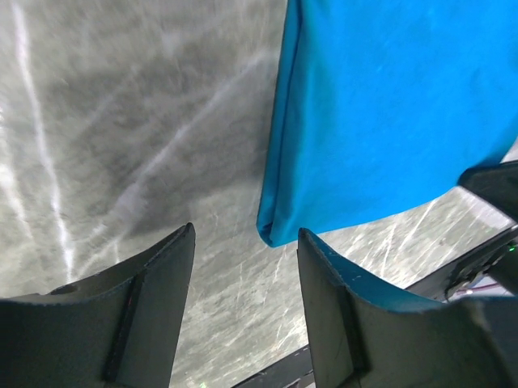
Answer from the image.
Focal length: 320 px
### how much further does the gripper need to advance to be level with the blue cloth near (396, 99)
(in centimetres) Round it. Tell me briefly.
7 cm ahead.

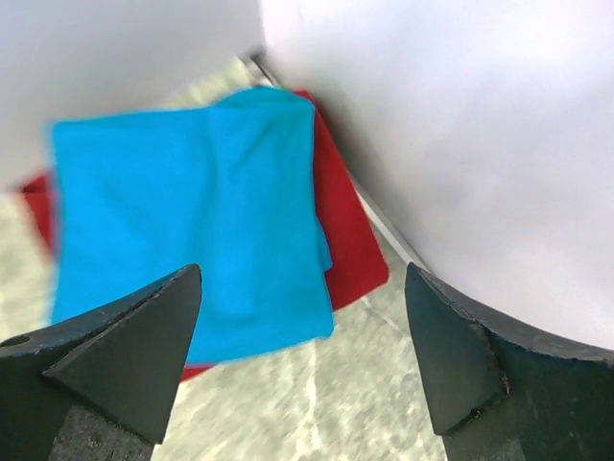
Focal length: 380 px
### how much further does the gripper need to advance to be level with the blue cloth near (207, 186)
(in centimetres) Round it. Tell me briefly.
13 cm ahead.

